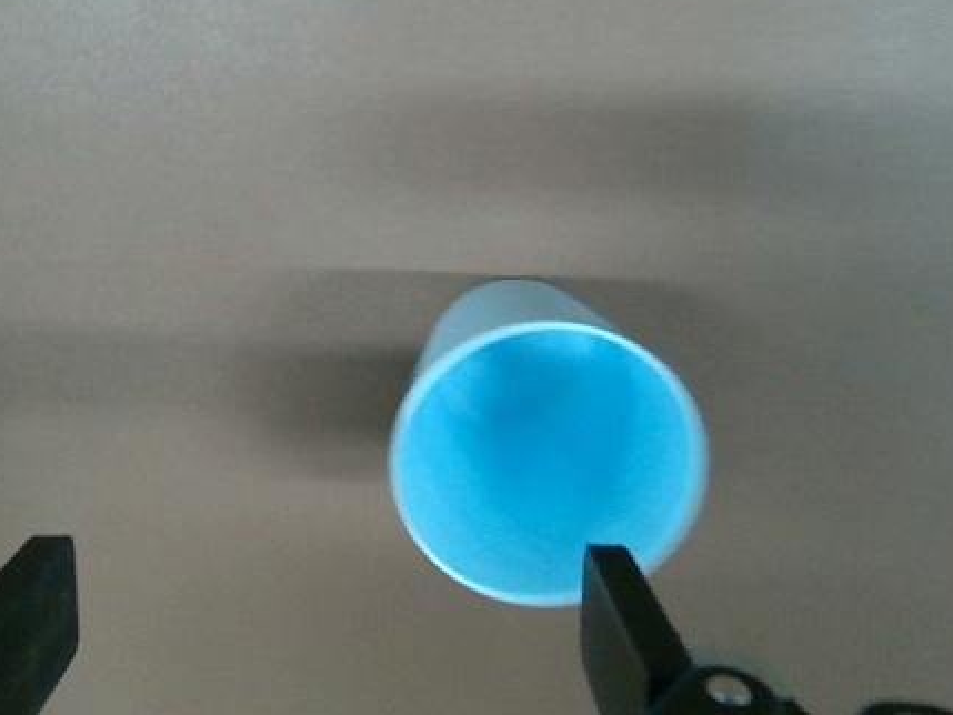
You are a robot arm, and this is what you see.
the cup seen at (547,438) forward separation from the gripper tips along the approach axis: 12 cm
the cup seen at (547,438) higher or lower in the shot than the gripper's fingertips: higher
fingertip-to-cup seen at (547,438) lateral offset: 6 cm right
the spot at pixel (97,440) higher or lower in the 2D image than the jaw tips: higher
